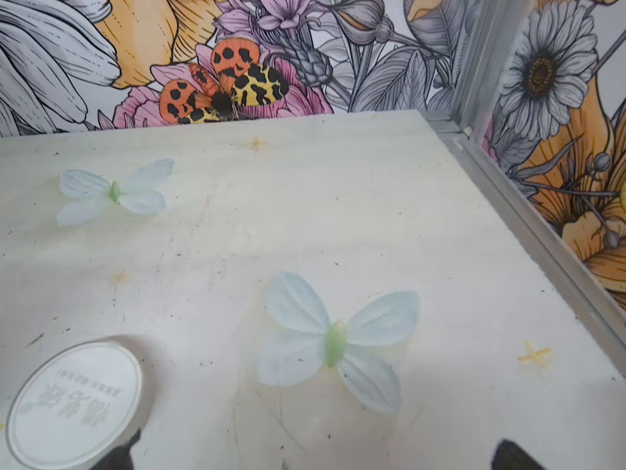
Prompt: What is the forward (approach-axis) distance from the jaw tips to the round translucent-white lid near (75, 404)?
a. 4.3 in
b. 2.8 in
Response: b. 2.8 in

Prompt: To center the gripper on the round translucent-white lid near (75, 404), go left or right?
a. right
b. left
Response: b. left

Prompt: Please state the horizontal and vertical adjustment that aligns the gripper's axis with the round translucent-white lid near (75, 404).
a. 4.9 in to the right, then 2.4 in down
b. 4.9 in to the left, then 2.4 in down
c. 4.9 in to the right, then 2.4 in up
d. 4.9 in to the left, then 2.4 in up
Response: b. 4.9 in to the left, then 2.4 in down

